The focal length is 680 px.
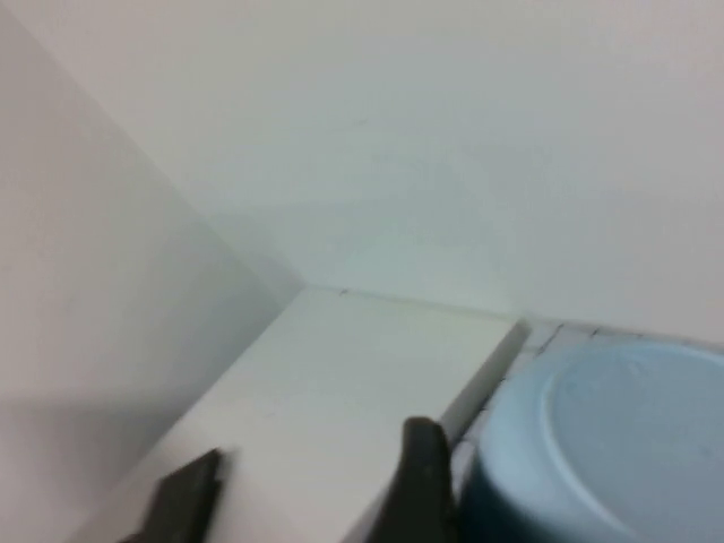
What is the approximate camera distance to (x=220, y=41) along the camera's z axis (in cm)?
65.8

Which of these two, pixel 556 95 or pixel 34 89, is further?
pixel 34 89

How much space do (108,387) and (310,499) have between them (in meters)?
0.591

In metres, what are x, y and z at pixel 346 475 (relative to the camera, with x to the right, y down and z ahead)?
(-0.006, 0.208, 0.726)

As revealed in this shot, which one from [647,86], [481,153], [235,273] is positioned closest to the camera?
[647,86]

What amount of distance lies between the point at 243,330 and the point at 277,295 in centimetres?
12.6

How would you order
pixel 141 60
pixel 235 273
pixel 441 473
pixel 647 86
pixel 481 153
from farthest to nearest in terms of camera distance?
pixel 235 273 > pixel 141 60 > pixel 481 153 > pixel 647 86 > pixel 441 473

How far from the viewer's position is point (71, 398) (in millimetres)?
1159

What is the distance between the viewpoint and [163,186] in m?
1.186

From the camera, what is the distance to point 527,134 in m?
0.474

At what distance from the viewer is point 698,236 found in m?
0.452

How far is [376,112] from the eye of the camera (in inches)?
22.73

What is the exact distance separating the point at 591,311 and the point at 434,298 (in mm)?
223

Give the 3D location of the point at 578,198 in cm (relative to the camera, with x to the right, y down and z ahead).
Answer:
(16.4, -5.9, 49.8)

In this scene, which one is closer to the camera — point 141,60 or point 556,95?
point 556,95

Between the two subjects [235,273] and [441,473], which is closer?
[441,473]

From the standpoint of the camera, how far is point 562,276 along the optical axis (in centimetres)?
59.2

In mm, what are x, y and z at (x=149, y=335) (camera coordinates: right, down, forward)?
(-359, 99, 1216)

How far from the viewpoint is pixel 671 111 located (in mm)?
387

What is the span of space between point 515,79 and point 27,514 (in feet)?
3.551

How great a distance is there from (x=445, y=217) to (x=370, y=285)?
28.2 centimetres

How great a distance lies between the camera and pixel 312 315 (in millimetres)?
1057

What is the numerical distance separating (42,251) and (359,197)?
2.093 feet
